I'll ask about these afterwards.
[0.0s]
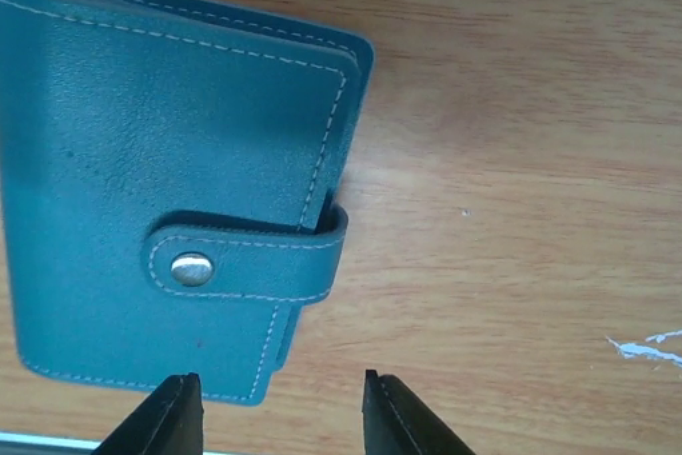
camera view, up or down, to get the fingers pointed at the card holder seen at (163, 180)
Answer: Up
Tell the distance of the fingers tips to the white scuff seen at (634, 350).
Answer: About 5.0 in
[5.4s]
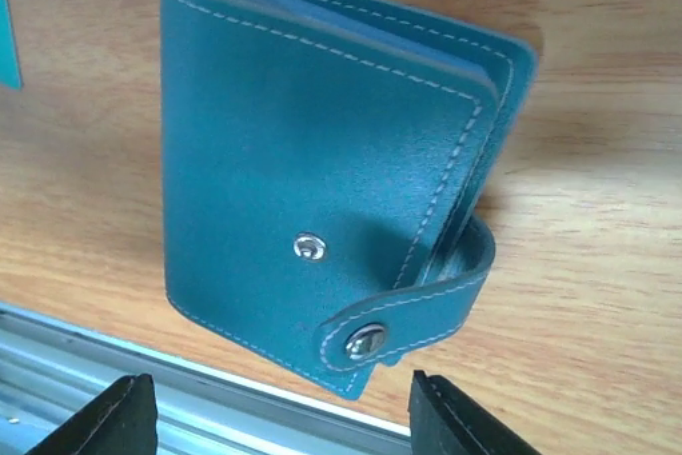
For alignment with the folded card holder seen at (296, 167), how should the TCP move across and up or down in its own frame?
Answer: 0.1 in right, 1.2 in up
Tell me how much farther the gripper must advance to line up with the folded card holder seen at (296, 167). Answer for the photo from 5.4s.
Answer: About 1.4 in
